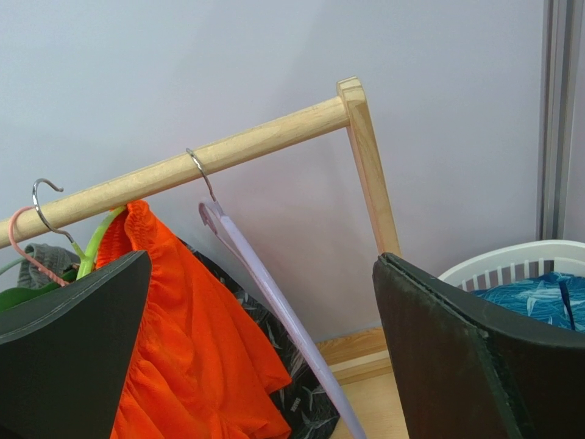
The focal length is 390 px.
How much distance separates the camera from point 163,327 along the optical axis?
1.409 ft

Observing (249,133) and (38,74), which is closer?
(249,133)

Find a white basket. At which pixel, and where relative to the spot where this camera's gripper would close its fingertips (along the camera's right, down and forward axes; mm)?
(516, 265), offset (404, 64, 570)

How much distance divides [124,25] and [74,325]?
0.540m

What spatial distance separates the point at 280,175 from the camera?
2.146ft

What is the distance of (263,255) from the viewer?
737 mm

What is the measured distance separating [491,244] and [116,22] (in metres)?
0.736

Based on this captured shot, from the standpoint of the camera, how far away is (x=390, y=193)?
69.4cm

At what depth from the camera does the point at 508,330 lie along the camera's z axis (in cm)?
7.9

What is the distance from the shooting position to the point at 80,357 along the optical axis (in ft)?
0.301

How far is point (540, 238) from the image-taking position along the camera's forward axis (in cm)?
76.8

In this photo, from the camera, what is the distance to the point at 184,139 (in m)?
0.604

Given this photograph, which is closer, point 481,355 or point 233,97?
point 481,355

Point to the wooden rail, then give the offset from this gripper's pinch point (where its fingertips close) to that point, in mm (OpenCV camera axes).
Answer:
[149, 178], offset (-125, -56, 220)

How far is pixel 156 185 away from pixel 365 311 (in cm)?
59.2

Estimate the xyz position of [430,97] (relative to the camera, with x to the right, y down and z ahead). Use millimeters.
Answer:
(207, -185, 610)

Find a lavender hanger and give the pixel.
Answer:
[269, 292]

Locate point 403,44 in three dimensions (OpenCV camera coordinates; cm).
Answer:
(15.4, -24.7, 56.4)

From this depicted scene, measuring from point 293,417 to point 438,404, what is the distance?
0.683m

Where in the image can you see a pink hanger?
(48, 272)

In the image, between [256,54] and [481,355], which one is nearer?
[481,355]
